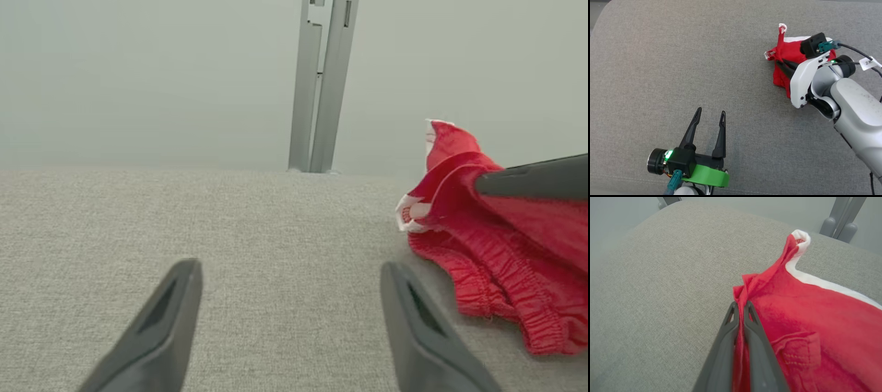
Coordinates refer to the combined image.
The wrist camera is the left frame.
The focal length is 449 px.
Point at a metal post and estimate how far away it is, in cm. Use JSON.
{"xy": [327, 46], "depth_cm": 67.3}
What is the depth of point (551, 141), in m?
0.783
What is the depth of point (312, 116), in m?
0.731
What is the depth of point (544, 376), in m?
0.241
